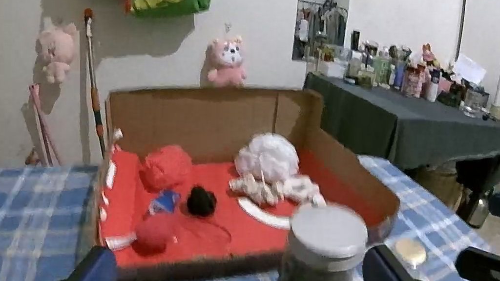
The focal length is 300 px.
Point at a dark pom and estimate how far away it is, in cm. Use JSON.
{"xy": [202, 201], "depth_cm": 38.3}
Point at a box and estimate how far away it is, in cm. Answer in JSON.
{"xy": [356, 173], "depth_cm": 42.3}
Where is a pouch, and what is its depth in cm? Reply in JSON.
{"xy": [164, 202], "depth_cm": 36.7}
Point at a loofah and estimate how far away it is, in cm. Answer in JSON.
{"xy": [268, 153], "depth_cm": 47.3}
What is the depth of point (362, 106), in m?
1.044
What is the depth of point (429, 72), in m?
1.238
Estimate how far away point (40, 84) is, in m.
1.125
